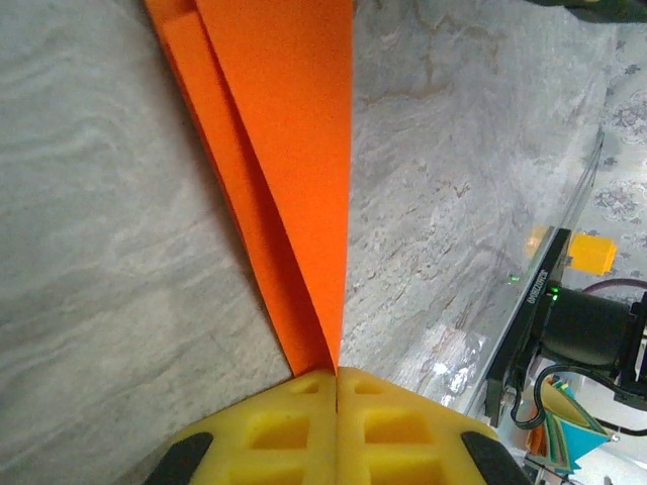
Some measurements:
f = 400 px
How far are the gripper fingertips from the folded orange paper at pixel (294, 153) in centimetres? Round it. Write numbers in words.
six centimetres

